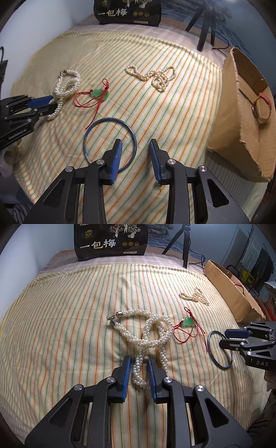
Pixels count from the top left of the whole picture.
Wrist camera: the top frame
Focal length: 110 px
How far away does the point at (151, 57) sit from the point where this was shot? Around 18 centimeters.
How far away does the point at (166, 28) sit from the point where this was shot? Around 25 centimeters.
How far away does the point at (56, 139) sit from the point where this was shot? Around 13 centimeters.
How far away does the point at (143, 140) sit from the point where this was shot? Around 13 centimeters.
